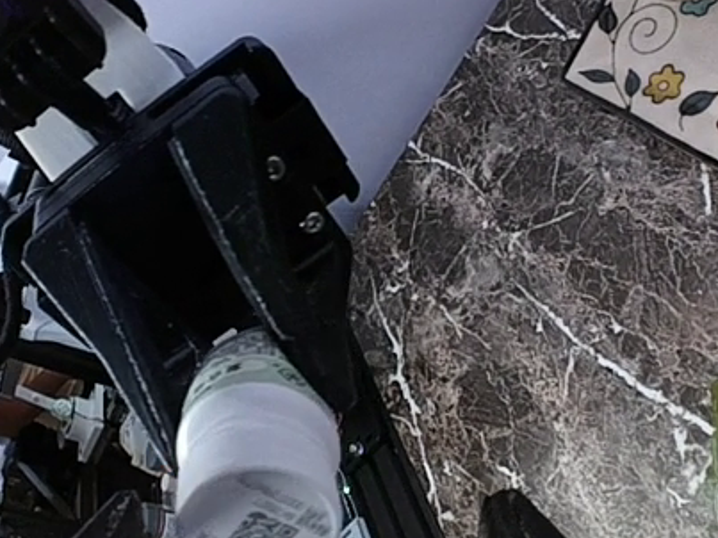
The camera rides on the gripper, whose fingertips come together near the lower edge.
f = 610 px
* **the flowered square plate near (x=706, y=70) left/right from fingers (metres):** right by 0.280
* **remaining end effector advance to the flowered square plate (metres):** 0.317
